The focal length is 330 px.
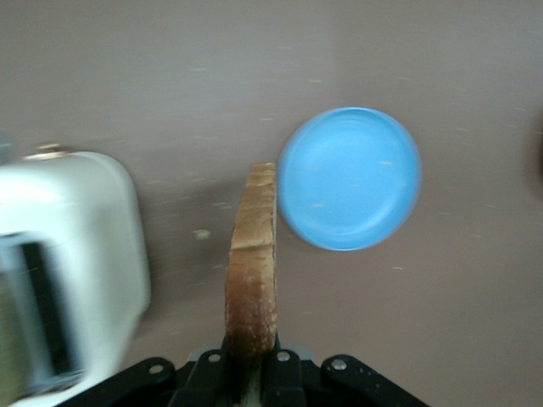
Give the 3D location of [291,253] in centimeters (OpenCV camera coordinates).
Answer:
(2.5, 6.9, 48.3)

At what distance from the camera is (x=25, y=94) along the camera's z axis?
0.38 meters

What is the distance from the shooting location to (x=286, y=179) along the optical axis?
17.41 inches

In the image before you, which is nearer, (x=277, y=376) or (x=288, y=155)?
(x=277, y=376)

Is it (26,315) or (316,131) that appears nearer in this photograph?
(26,315)

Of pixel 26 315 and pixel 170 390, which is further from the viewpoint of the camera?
pixel 26 315

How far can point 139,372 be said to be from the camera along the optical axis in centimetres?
10.7

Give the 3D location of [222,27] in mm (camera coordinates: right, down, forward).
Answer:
(-63, -221, 401)

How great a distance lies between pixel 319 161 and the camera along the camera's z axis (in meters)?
0.45

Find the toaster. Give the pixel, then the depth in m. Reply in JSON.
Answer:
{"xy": [68, 255], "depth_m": 0.270}

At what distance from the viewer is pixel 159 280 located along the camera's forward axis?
45.2 centimetres

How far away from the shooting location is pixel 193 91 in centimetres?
41.0

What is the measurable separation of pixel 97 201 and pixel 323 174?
0.28 meters

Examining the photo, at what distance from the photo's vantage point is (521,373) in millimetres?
627

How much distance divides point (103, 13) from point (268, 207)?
36.8 cm

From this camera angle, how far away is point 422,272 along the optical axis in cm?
53.5

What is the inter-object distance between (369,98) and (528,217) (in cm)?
35.6

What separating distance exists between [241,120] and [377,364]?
0.46 meters
